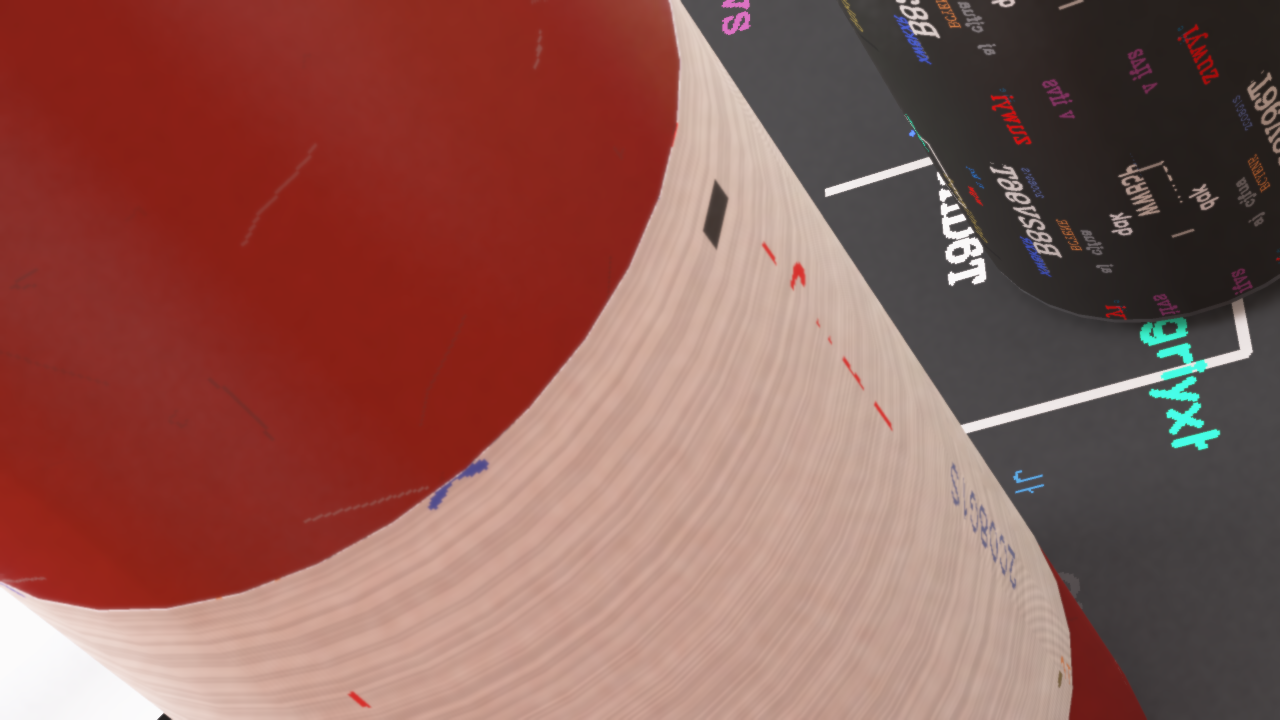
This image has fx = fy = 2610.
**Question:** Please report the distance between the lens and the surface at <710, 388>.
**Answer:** 24.0 centimeters

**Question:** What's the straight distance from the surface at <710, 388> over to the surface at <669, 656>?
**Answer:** 2.8 centimeters

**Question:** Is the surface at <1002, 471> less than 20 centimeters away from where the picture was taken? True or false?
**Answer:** false

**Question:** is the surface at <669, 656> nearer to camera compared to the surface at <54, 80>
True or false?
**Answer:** false

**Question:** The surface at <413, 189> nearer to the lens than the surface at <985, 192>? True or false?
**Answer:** true

